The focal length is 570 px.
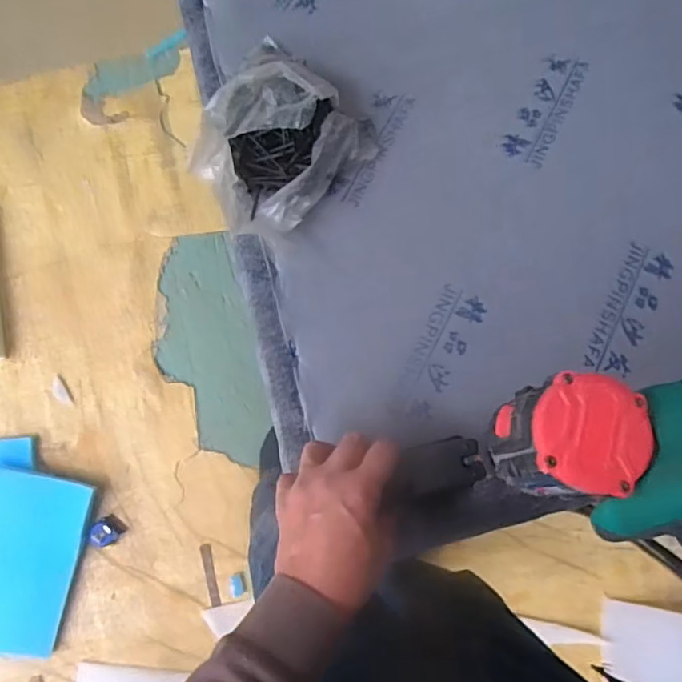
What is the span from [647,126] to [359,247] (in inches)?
13.97

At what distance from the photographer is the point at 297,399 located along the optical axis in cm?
54.2

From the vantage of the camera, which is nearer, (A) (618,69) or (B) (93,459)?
(A) (618,69)

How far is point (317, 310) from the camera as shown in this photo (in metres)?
0.562

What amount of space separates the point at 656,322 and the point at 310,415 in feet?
1.186

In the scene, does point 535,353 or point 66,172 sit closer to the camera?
point 535,353

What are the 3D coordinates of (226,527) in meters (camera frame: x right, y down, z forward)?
(-0.255, 0.414, 1.254)

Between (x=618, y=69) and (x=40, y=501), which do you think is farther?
(x=40, y=501)

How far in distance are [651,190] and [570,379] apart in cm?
43.8

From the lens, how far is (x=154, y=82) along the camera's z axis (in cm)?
126.9

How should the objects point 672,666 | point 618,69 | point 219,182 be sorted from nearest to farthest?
point 219,182
point 618,69
point 672,666

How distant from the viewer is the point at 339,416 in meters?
0.545

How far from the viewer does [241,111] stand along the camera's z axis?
54.9 centimetres

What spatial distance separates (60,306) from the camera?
124.4cm

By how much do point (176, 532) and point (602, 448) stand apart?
1153 mm

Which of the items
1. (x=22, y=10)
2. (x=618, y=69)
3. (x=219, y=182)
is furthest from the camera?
(x=22, y=10)

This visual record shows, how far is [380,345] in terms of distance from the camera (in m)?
0.562

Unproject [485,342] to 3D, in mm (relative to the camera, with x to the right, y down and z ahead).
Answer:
(143, 1, 560)

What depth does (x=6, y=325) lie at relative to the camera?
122.6 cm

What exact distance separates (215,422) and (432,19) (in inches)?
36.09

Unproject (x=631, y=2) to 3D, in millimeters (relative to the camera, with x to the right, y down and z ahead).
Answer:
(339, -395, 660)

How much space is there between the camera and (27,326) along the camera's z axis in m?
1.235

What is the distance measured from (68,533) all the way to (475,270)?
1.088m
